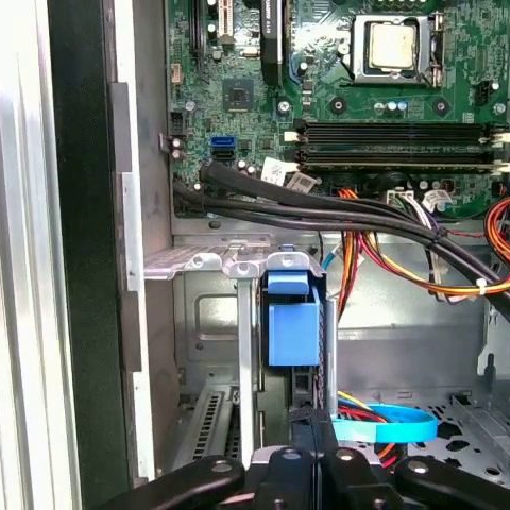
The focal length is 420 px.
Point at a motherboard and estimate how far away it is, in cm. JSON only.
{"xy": [375, 98], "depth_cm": 29.9}
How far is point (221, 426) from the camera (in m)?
0.268
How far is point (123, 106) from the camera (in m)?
0.150
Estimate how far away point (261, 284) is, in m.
0.180
